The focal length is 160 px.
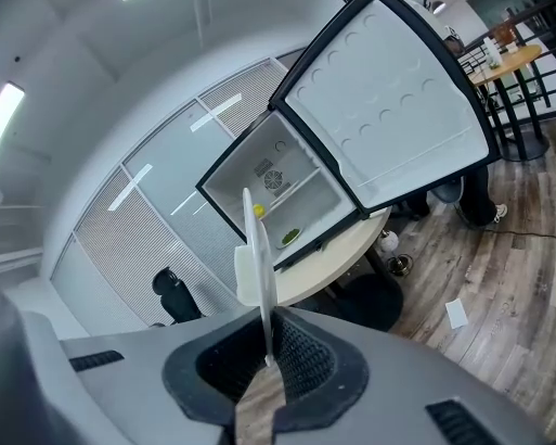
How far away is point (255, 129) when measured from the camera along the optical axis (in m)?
0.488

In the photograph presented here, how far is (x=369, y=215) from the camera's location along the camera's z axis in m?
0.500

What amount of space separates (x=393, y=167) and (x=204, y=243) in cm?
162.2

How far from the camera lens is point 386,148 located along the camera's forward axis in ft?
1.115

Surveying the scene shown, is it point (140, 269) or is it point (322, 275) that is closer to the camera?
point (322, 275)

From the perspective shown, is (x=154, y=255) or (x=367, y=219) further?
(x=154, y=255)

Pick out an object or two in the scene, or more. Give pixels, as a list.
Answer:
- plate [257,270]

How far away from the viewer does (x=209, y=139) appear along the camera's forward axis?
5.082 feet

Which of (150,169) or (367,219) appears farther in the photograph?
(150,169)

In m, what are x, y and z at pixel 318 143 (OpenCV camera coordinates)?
(0.113, -0.221, 0.432)

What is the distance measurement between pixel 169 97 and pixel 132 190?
1.147 m

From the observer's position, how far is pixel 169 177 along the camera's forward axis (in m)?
1.473

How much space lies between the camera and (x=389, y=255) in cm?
115.6

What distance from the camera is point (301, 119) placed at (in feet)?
1.355

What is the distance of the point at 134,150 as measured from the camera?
1363 millimetres

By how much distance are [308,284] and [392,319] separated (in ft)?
2.499

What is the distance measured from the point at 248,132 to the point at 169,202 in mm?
1414

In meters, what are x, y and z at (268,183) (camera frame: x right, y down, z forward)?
(-0.044, -0.177, 0.738)
